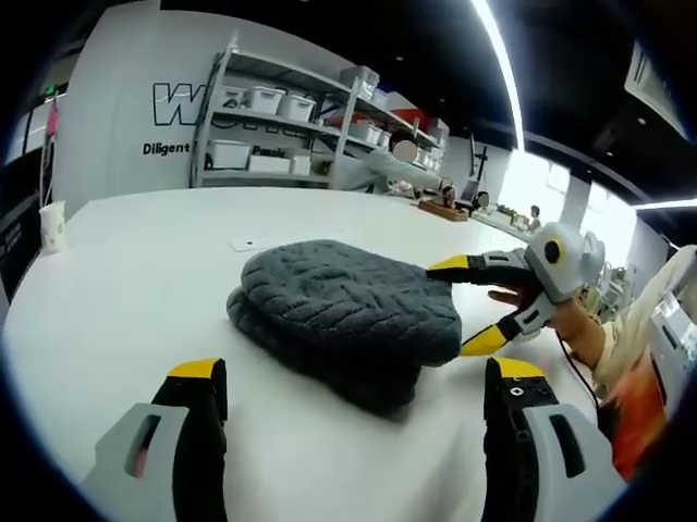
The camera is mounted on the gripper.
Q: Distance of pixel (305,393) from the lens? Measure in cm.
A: Approximately 14.7 cm.
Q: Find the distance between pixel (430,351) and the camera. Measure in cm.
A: Approximately 13.1 cm.
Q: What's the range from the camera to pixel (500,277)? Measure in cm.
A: Approximately 22.8 cm.
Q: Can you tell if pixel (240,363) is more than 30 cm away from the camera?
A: No.
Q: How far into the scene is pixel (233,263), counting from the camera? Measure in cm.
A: Approximately 29.3 cm.
